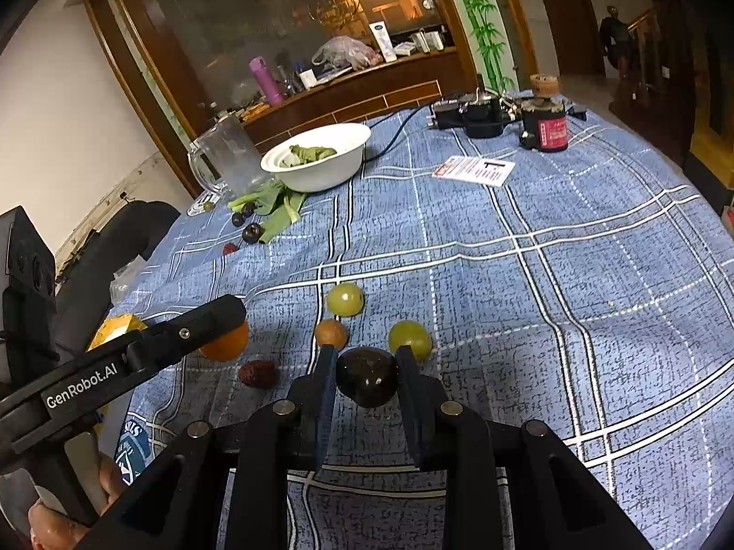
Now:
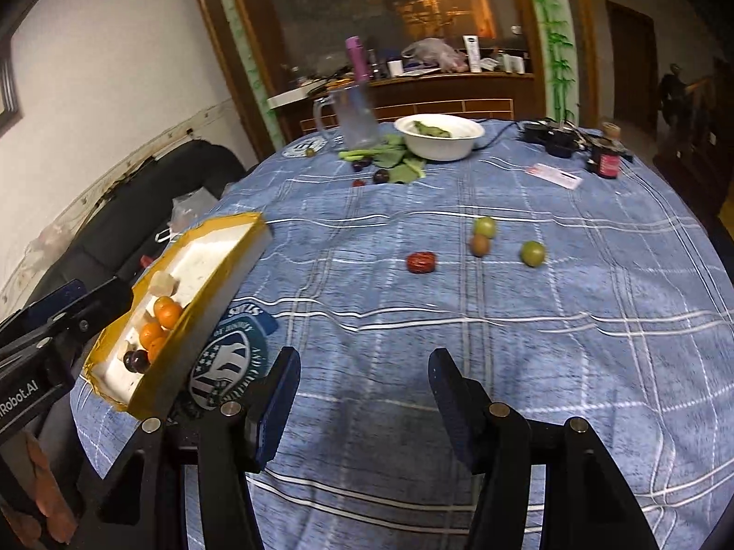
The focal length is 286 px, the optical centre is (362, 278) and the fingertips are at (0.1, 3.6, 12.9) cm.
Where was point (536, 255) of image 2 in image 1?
[409, 348]
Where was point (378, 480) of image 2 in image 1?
out of view
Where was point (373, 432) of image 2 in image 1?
out of view
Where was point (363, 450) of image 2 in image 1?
out of view
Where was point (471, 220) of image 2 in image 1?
[330, 289]
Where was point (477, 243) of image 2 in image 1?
[322, 334]
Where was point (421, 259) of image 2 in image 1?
[250, 371]
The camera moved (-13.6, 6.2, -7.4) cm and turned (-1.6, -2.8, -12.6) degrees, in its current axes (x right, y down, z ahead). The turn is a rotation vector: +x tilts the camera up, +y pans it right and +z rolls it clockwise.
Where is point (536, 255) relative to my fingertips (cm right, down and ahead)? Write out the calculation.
In image 1: (409, 348)
Lens distortion: too large to triangulate
Estimated depth ≈ 22.6 cm
Right of the camera ≈ 16.0 cm
Down from the camera ≈ -2.1 cm
Offset = (right, down, depth) - fingertips = (16.0, -2.1, 22.6) - (0.1, 3.6, 12.9) = (15.9, -5.7, 9.7) cm
Would closing now pinch that exact spot? no
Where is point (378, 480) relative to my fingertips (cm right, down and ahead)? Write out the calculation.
In image 1: out of view, so can't triangulate
Estimated depth ≈ 14.3 cm
Right of the camera ≈ 1.0 cm
Down from the camera ≈ 12.4 cm
Offset = (right, down, depth) - fingertips = (1.0, 12.4, 14.3) - (0.1, 3.6, 12.9) = (0.9, 8.8, 1.4) cm
Would closing now pinch that exact spot? no
